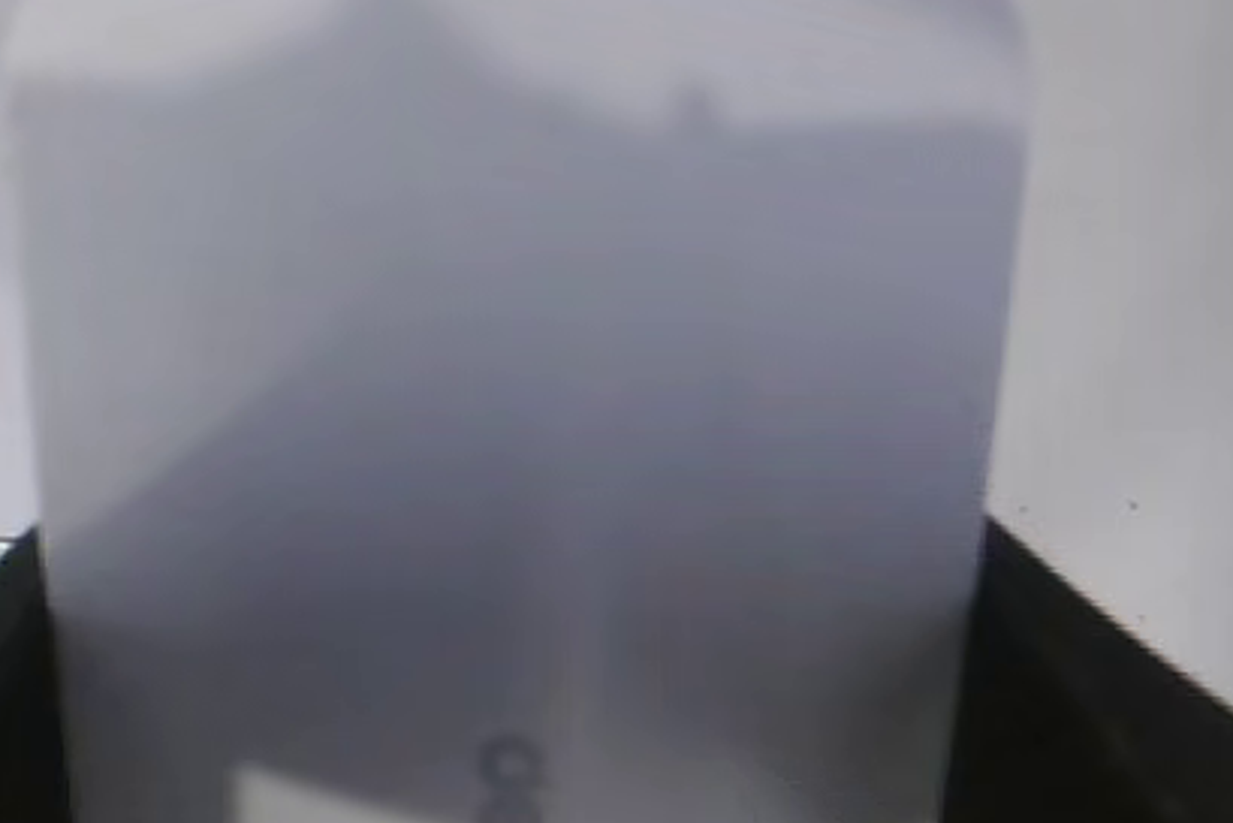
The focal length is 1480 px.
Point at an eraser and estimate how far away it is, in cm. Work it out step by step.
Location: (517, 360)
Opposite edges: (40, 450), (987, 450)
Span in pixels = 987 − 40 = 947 px
True span ≈ 6.2 cm
Distance from the camera = focal length × true span ÷ span in pixels = 1480 × 6.2 ÷ 947 = 9.7 cm
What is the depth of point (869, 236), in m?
0.09
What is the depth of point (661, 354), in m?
0.09
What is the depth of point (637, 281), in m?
0.09
